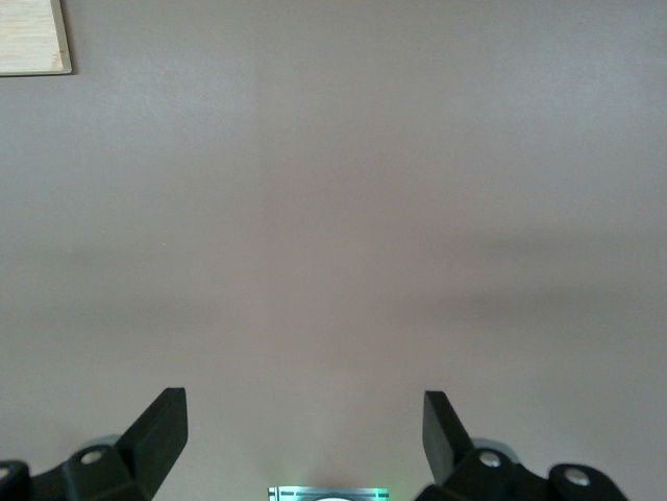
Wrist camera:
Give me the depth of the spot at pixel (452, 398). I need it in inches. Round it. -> 24 inches
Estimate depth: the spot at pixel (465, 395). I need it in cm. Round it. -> 60 centimeters
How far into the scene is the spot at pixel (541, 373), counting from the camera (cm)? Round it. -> 59 centimeters
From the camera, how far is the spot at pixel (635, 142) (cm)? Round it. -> 50 centimeters
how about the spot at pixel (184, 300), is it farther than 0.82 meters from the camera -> no
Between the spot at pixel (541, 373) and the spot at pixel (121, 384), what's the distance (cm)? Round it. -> 63 centimeters
